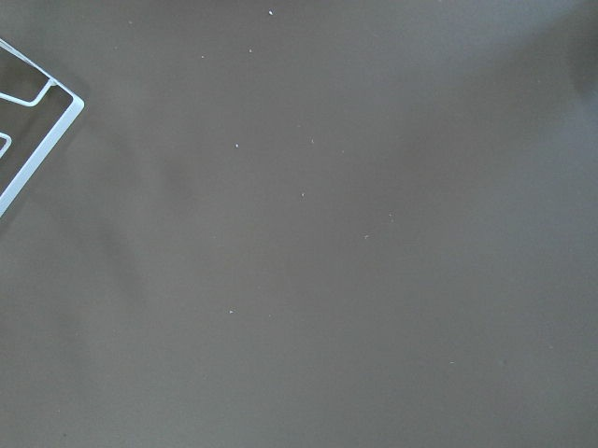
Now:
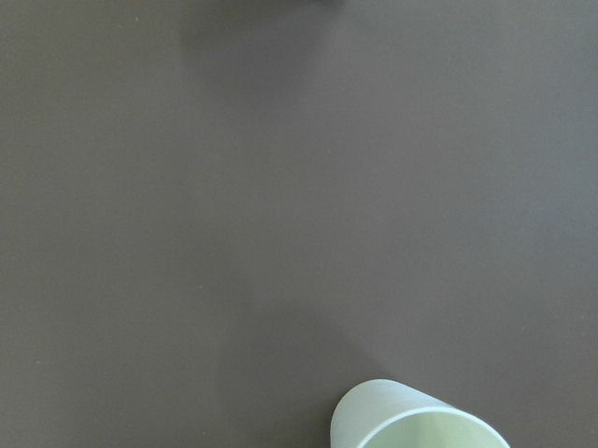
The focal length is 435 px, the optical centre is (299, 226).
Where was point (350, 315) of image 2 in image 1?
out of view
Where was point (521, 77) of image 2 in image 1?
out of view
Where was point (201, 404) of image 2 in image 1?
out of view
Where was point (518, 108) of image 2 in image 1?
out of view
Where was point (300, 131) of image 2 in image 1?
out of view
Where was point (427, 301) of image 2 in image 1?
out of view
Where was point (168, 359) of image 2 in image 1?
out of view
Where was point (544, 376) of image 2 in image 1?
out of view
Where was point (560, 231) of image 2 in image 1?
out of view
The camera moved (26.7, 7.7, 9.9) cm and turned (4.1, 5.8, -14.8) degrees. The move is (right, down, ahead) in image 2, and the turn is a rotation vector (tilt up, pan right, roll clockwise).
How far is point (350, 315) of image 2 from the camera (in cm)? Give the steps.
Same point in image 1: out of view, so can't triangulate
Depth by eye ≈ 26.0 cm
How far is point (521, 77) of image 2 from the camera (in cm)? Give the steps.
Same point in image 1: out of view, so can't triangulate
Depth by eye ≈ 28.6 cm
